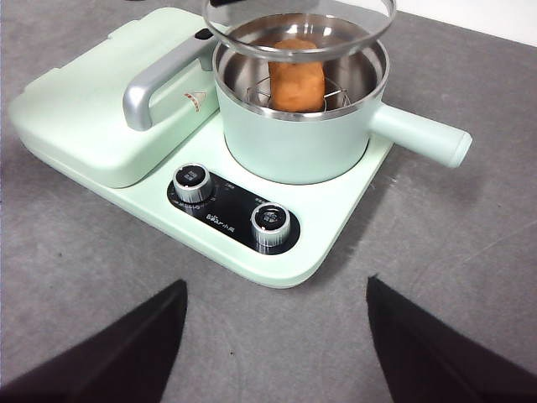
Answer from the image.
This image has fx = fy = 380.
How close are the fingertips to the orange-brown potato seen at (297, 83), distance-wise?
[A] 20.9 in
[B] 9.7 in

[B]

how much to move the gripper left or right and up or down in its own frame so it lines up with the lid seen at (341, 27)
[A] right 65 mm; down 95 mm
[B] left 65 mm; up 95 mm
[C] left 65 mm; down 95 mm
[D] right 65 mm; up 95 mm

[D]

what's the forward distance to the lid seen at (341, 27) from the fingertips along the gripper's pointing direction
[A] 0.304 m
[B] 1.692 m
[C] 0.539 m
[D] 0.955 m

[A]

